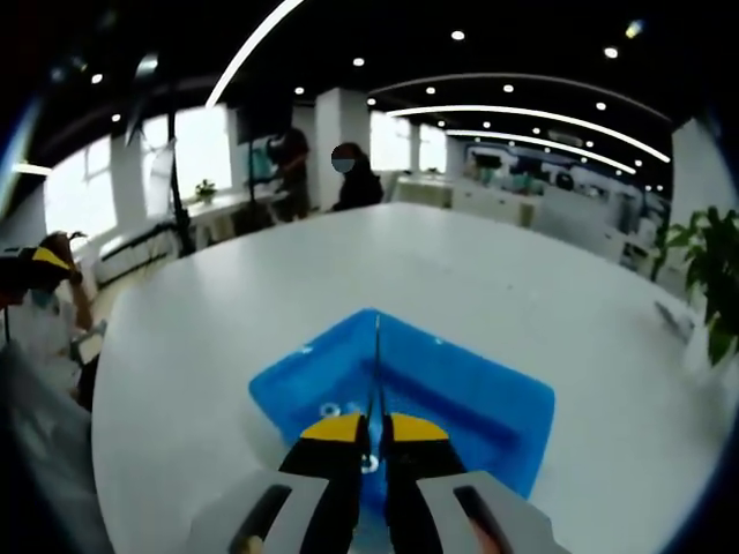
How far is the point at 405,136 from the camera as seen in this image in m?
4.84

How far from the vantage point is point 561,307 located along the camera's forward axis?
1.009 ft

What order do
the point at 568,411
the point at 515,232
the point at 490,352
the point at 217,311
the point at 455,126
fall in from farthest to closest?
the point at 455,126 > the point at 515,232 > the point at 217,311 > the point at 490,352 > the point at 568,411

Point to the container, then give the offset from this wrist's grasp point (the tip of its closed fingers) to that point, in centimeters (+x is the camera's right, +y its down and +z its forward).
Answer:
(462,398), offset (6.6, 1.9, 4.4)

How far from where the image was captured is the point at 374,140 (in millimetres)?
4395

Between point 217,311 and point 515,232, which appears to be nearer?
point 217,311

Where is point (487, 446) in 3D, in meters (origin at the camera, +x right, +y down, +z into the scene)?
(0.086, 0.113, 0.143)

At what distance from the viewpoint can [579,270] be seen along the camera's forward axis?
0.44m

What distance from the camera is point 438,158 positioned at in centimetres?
518.5

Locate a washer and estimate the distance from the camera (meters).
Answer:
(331,409), 0.178 meters

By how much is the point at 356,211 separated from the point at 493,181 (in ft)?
15.37

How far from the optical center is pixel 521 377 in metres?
0.14

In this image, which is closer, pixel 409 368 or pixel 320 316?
pixel 409 368

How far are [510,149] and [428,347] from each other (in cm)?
573.9

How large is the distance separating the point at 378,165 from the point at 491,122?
2.89 m

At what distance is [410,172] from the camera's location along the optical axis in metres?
5.31

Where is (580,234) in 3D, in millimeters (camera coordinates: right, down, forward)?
(1200, -349, 1007)

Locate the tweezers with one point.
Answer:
[378, 359]

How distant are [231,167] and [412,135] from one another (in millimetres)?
4090

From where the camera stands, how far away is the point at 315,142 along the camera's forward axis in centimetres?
386.6
